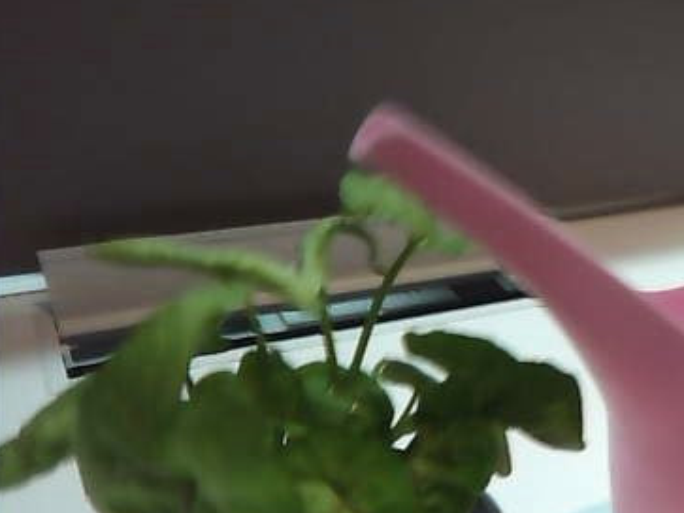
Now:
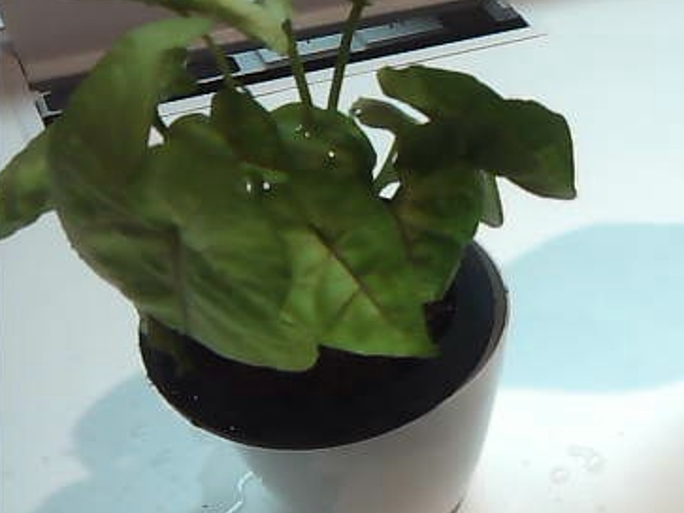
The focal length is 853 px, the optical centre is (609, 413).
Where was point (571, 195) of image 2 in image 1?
[580, 446]
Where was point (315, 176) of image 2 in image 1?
[335, 430]
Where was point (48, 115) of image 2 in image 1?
[72, 367]
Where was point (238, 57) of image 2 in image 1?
[262, 317]
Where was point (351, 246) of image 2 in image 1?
[365, 497]
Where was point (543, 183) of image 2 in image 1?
[553, 436]
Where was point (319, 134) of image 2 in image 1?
[341, 391]
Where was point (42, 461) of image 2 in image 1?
out of view
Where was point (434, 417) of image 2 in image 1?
out of view
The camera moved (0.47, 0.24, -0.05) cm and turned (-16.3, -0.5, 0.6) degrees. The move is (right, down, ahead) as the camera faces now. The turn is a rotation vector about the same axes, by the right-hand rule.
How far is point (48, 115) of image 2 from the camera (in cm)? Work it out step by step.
In image 1: (72, 367)
Lens distortion: small
Without the rotation = (72, 367) rotated by (16.3, 0.5, -0.6) degrees = (50, 120)
Shift in y = 120 − 115 = 5 px, too small to triangulate
Estimated depth ≈ 59.1 cm
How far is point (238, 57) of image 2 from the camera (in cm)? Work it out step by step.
In image 1: (262, 317)
Lens distortion: small
Without the rotation = (262, 317) rotated by (16.3, 0.5, -0.6) degrees = (242, 61)
Shift in x = 242 − 238 = 4 px, too small to triangulate
Estimated depth ≈ 65.1 cm
